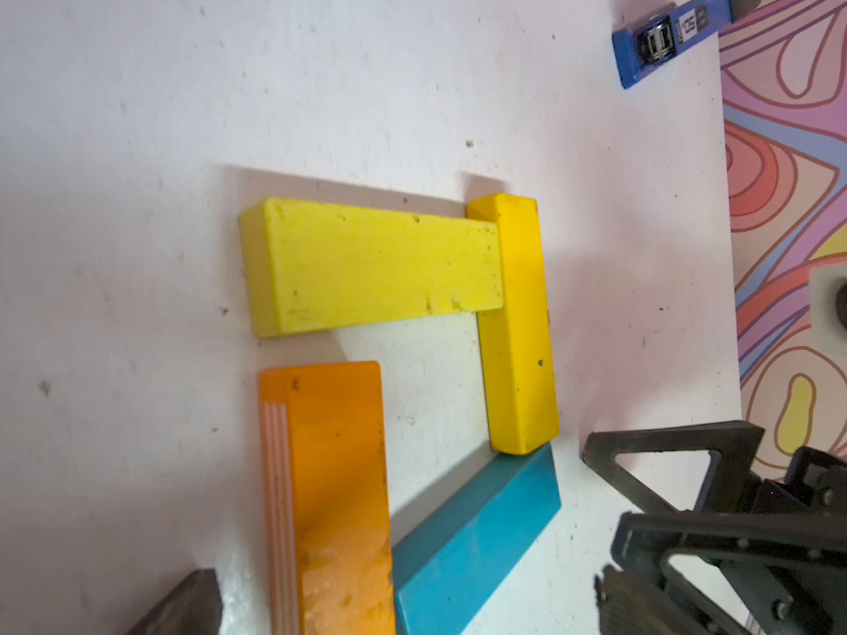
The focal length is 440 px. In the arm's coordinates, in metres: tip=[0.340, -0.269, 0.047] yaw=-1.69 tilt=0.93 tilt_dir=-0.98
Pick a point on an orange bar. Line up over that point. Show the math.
Orange bar: at (338, 539)
Where the gripper would land: (350, 571)
Error right in the picture ≈ -0.004 m
Error up in the picture ≈ 0.008 m
Picture right, in the arm's axes = (cos(yaw), sin(yaw)) = (cos(-1.69), sin(-1.69)) = (-0.119, -0.993)
Picture up, in the arm's axes = (-sin(yaw), cos(yaw)) = (0.993, -0.119)
Move = error right × picture right + error up × picture up = -0.004 × (-0.119, -0.993) + 0.008 × (0.993, -0.119) = (0.008, 0.003) m
Target = tip + move = (0.340, -0.269) + (0.008, 0.003) = (0.348, -0.266) m
Distance to move = √(0.008² + 0.003²) = 0.009 m
Lined up already (within 0.02 m)? 0.009 < 0.02, so yes
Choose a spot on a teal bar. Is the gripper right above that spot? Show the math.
Teal bar: at (474, 554)
Where the gripper would land: (350, 571)
Error right in the picture ≈ 0.048 m
Error up in the picture ≈ -0.008 m, ignoring height (the point only appears above the landing spot because of the viewpoint)
Picture right, in the arm's axes = (cos(yaw), sin(yaw)) = (cos(-1.69), sin(-1.69)) = (-0.119, -0.993)
Picture up, in the arm's axes = (-sin(yaw), cos(yaw)) = (0.993, -0.119)
Move = error right × picture right + error up × picture up = 0.048 × (-0.119, -0.993) + (-0.008) × (0.993, -0.119) = (-0.014, -0.047) m
Target = tip + move = (0.340, -0.269) + (-0.014, -0.047) = (0.326, -0.316) m
Distance to move = √((-0.014)² + (-0.047)²) = 0.049 m
Lined up (within 0.02 m)? 0.049 ≥ 0.02, so no
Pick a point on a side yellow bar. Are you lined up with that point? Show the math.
Side yellow bar: at (514, 328)
Where the gripper would land: (350, 571)
Error right in the picture ≈ 0.071 m
Error up in the picture ≈ 0.062 m
Picture right, in the arm's axes = (cos(yaw), sin(yaw)) = (cos(-1.69), sin(-1.69)) = (-0.119, -0.993)
Picture up, in the arm's axes = (-sin(yaw), cos(yaw)) = (0.993, -0.119)
Move = error right × picture right + error up × picture up = 0.071 × (-0.119, -0.993) + 0.062 × (0.993, -0.119) = (0.053, -0.078) m
Target = tip + move = (0.340, -0.269) + (0.053, -0.078) = (0.393, -0.347) m
Distance to move = √(0.053² + (-0.078)²) = 0.094 m
Lined up (within 0.02 m)? 0.094 ≥ 0.02, so no
